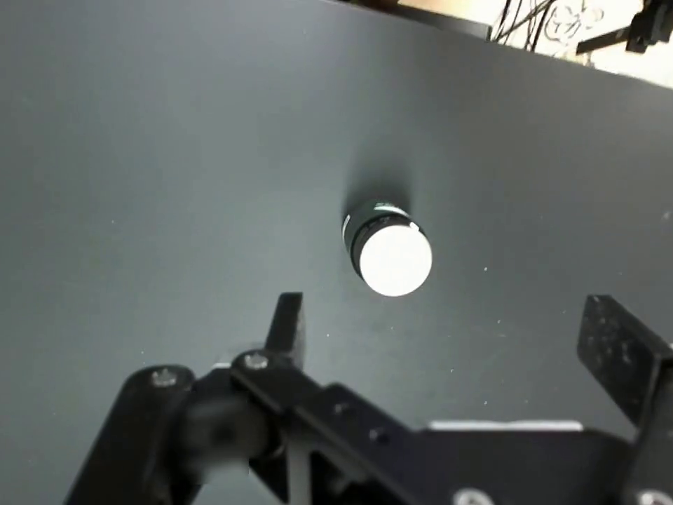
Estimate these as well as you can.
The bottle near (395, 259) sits 38cm from the camera.
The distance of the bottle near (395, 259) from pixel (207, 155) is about 20cm.
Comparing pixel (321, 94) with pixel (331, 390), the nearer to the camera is pixel (331, 390).
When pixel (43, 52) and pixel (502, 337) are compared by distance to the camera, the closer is pixel (43, 52).
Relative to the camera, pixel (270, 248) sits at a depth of 49cm.
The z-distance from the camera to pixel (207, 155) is 47cm.
